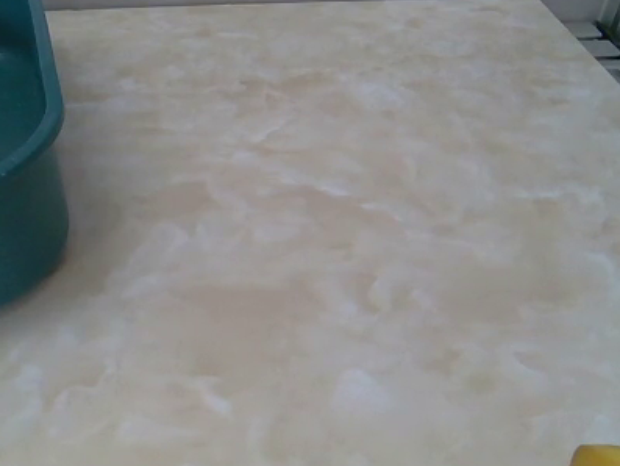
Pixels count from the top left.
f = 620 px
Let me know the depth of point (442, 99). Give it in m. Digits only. 0.352
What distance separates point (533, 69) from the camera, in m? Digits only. 0.382
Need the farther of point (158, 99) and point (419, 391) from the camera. point (158, 99)
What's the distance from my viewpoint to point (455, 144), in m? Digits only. 0.320
